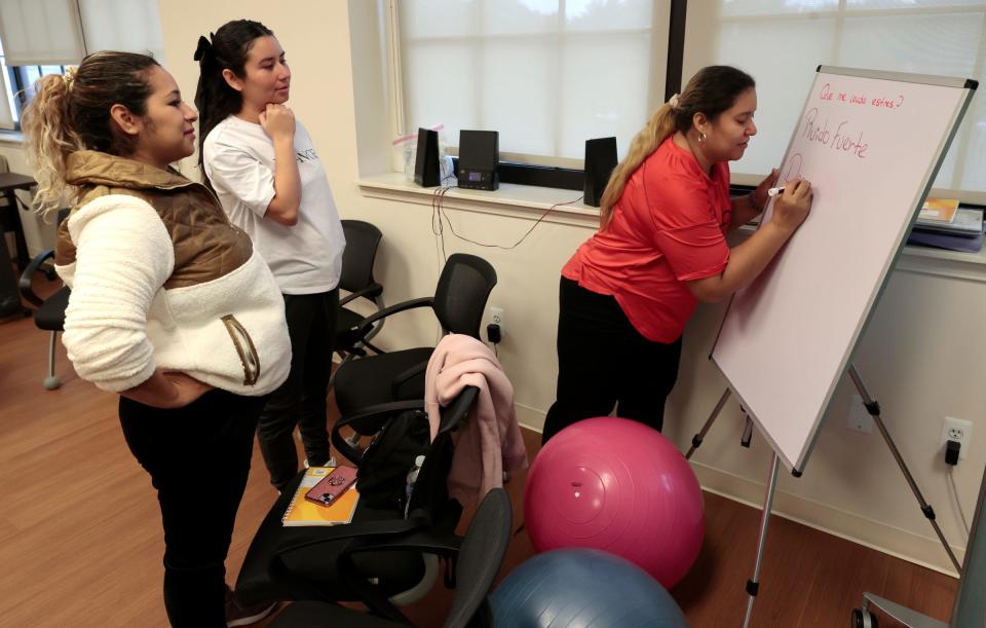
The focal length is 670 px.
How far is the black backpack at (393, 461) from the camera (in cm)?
169.8
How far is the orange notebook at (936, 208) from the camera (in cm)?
184.4
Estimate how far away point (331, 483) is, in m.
1.70
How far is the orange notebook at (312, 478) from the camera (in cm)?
162.5
